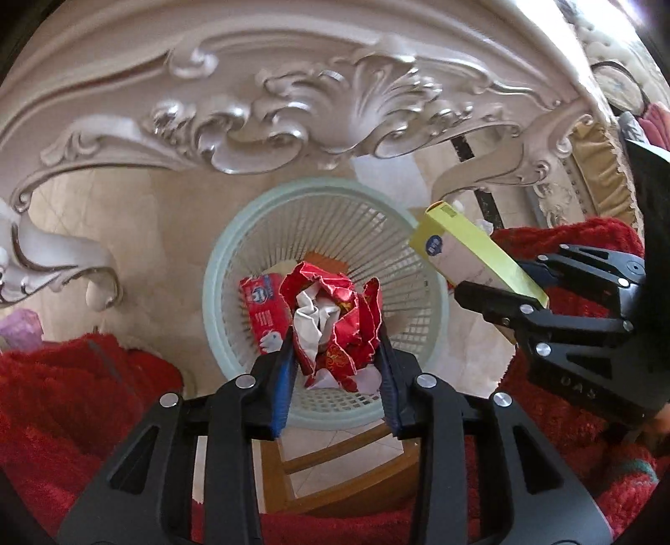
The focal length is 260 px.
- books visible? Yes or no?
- no
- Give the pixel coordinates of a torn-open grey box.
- I don't see the torn-open grey box anywhere in the frame.
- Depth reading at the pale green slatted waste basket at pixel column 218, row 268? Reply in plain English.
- It's roughly 8.1 in from the lens.
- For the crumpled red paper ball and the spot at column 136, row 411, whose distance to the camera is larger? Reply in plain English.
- My answer is the spot at column 136, row 411.
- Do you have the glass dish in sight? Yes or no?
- no
